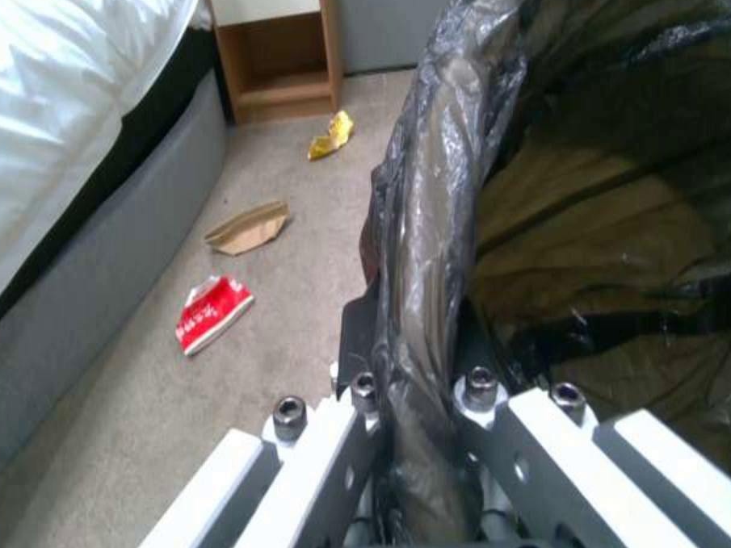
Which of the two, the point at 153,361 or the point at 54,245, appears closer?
the point at 54,245

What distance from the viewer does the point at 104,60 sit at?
0.714 m

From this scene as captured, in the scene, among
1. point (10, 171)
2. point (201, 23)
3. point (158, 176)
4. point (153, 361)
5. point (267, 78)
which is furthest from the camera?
point (267, 78)

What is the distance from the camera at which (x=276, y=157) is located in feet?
4.258

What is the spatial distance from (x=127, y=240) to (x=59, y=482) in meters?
0.370

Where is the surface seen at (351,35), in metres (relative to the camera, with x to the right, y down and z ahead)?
(-0.056, -0.733, 1.613)

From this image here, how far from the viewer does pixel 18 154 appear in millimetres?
530

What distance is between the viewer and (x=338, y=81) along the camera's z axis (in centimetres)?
150.6

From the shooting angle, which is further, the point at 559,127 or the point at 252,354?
the point at 252,354

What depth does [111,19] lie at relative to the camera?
0.739 metres

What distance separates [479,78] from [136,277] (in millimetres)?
929

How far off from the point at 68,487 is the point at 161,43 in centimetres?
73.2

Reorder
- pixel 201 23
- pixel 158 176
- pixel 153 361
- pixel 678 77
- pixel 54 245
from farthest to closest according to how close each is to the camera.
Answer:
pixel 201 23, pixel 158 176, pixel 153 361, pixel 54 245, pixel 678 77

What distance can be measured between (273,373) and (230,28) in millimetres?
1063

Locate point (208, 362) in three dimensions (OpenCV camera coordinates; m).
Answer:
(-0.310, 0.132, 0.781)

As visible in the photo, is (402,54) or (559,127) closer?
(559,127)

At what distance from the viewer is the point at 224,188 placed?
3.963 ft

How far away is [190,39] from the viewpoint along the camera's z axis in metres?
1.158

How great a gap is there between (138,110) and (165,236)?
227mm

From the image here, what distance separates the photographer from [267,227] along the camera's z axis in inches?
40.30

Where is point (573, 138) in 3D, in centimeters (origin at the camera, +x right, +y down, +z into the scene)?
(9.5, -4.6, 17.9)

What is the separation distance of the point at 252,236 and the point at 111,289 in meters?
0.325

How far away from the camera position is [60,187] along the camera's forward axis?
0.630 meters
